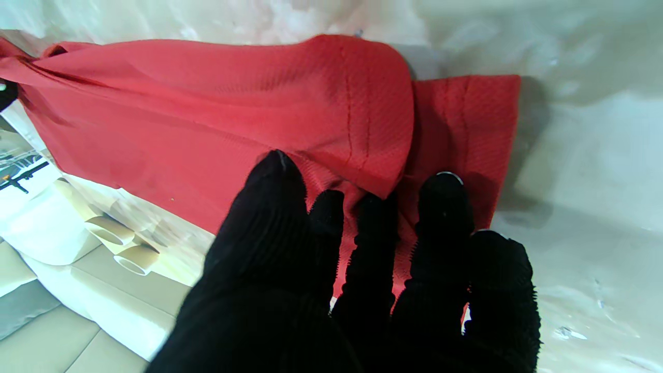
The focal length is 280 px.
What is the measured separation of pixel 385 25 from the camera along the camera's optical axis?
9.1cm

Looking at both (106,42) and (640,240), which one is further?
(106,42)

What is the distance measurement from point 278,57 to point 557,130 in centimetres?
10.1

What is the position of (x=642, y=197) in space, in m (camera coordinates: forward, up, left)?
(0.085, -0.002, -0.094)

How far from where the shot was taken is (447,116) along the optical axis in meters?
0.097

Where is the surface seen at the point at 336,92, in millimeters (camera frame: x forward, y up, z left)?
(109, 38, 0)

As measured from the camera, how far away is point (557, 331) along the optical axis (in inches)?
5.52

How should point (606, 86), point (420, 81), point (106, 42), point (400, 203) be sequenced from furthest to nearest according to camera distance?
point (106, 42) > point (400, 203) > point (420, 81) > point (606, 86)

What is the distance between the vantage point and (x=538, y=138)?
90 millimetres

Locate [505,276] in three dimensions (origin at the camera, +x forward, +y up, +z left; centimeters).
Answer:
(9.4, -2.9, -5.7)

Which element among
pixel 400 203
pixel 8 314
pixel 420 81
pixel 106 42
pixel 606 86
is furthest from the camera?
pixel 8 314

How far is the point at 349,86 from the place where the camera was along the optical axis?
106 mm

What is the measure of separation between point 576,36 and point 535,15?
0.011 metres

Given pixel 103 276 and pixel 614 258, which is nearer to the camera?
pixel 614 258

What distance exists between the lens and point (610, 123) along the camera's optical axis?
0.077 m

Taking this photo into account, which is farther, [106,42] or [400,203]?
[106,42]

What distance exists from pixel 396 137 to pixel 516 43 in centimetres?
4.7

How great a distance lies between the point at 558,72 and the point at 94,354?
30.97 inches

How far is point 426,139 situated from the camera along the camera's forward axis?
108 mm

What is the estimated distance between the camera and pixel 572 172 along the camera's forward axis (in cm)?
9.1

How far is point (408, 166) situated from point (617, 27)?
0.071m

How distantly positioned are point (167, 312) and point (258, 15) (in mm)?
643

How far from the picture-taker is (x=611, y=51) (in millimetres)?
68
